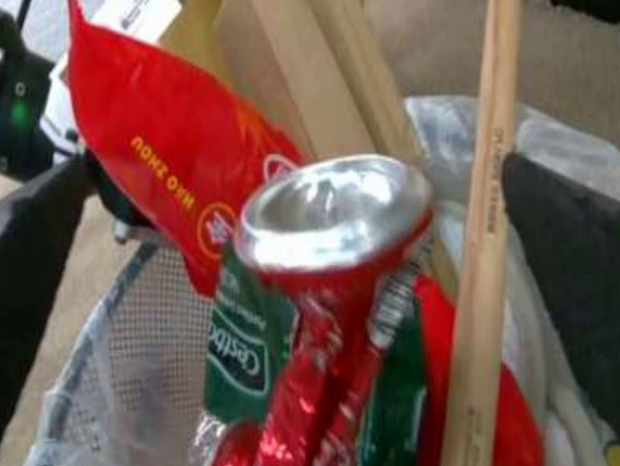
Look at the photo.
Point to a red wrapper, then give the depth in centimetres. (167, 147), 20.8 cm
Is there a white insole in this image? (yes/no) No.
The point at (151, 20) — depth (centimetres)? 25.3 cm.
